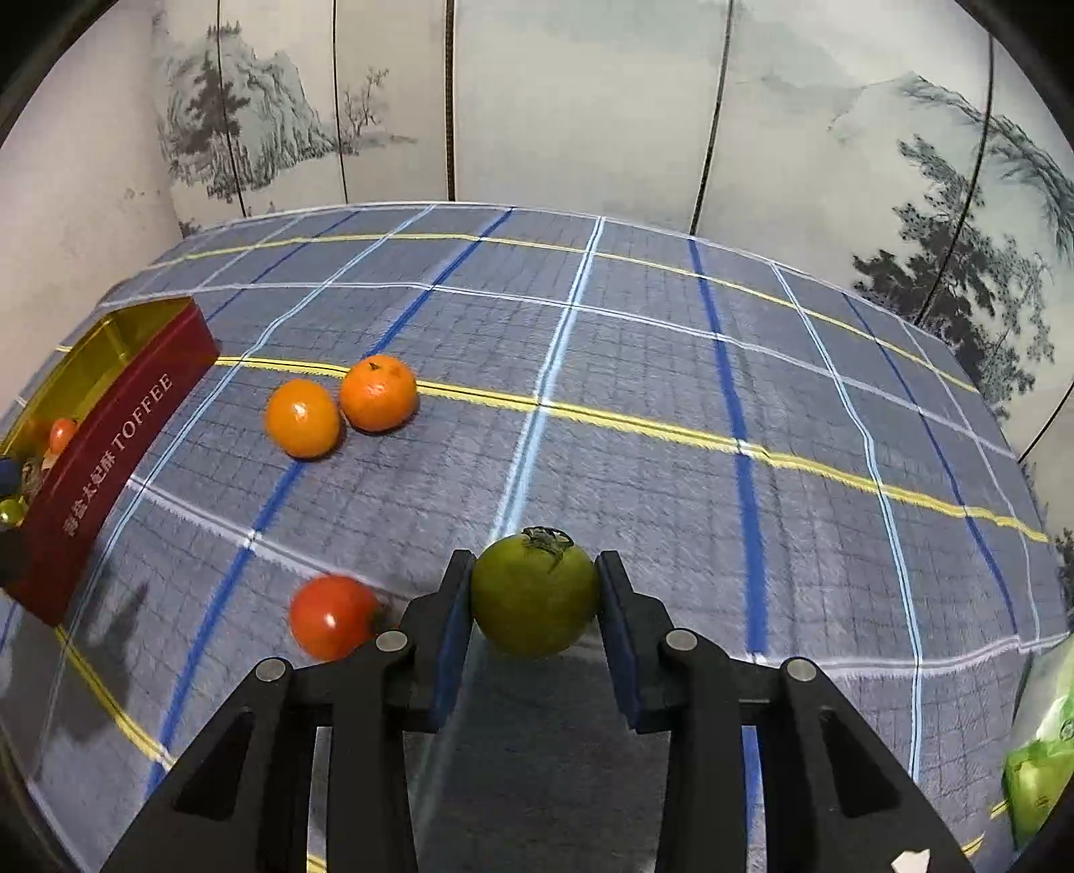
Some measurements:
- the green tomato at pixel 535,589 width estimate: 3.4 centimeters
